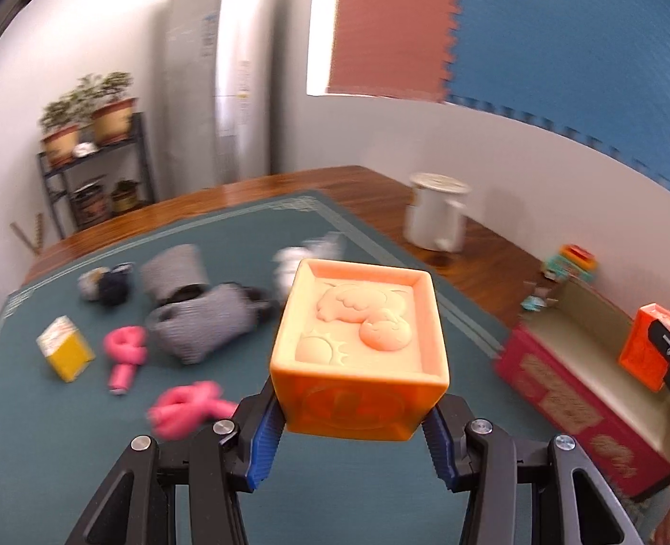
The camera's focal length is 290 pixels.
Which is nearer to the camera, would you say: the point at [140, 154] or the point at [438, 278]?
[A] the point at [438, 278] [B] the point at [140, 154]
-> A
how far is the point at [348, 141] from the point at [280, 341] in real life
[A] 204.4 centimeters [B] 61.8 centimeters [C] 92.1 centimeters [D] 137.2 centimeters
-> C
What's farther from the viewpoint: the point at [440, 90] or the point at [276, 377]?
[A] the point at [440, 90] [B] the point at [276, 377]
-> A
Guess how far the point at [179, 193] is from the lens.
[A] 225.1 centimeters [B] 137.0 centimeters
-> B
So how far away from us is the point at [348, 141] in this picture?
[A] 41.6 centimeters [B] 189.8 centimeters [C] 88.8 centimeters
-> C
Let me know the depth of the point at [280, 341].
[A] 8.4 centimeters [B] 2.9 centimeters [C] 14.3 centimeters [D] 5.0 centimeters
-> A
